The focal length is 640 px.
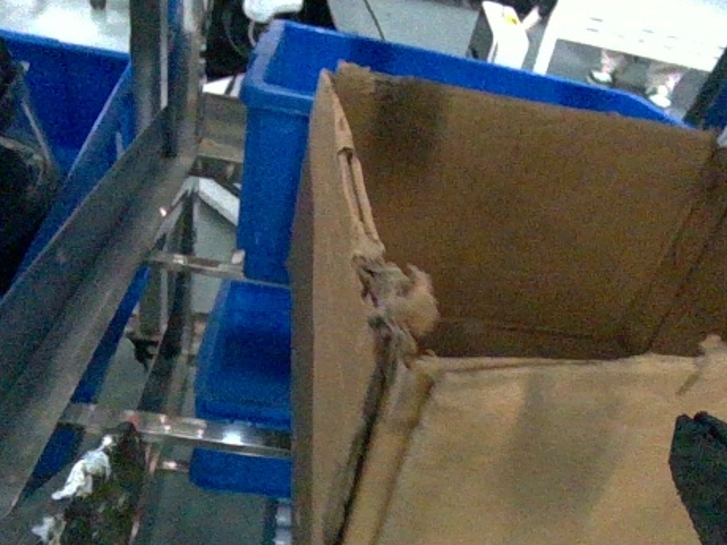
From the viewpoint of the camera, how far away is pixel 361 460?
18.3 cm

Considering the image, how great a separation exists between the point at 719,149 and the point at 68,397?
1.694 feet

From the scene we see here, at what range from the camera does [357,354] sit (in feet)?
0.626

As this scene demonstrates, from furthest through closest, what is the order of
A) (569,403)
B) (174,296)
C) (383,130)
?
(174,296)
(383,130)
(569,403)

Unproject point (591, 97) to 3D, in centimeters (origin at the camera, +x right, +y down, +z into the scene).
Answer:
(30.0, -23.1, 85.1)

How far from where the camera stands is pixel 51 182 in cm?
70.8

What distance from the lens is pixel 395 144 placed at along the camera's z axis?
46.2 centimetres

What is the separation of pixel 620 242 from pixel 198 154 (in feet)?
1.830

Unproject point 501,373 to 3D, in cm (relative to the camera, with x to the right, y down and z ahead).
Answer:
(3.7, 2.7, 16.9)

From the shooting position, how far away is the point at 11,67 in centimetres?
62.6

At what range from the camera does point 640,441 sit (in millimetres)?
192

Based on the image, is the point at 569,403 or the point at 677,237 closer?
the point at 569,403

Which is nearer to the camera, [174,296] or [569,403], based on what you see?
[569,403]

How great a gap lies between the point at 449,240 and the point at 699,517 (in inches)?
16.55

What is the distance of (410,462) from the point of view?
0.178 metres

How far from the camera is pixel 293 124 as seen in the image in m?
0.500

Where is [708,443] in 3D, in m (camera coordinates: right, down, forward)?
(0.050, 0.025, 0.093)

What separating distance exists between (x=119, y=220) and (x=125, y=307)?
0.120 metres

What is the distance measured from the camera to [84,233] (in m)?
0.549

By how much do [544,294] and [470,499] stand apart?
38.0 centimetres

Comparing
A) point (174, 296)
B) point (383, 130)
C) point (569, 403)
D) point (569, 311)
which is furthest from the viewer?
point (174, 296)

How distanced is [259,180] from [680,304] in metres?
0.361

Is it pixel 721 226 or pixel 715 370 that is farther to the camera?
pixel 721 226
